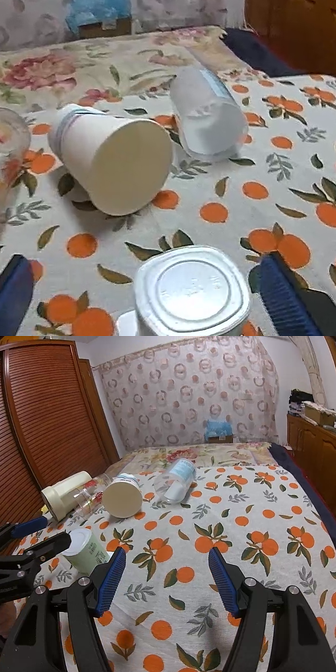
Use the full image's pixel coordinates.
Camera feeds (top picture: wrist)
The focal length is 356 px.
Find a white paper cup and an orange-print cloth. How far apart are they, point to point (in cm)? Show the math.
White paper cup: pixel (114, 160), depth ≈ 22.9 cm
Orange-print cloth: pixel (322, 142), depth ≈ 32.5 cm
Difference across the image ≈ 19.7 cm
Depth difference = 32.5 − 22.9 = 9.6 cm
Straight-line distance = √(difference across the image² + depth difference²) = √(19.7² + 9.6²) = 21.9 cm
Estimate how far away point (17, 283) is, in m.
0.098
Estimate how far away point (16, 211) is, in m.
0.264
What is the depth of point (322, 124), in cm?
35.2
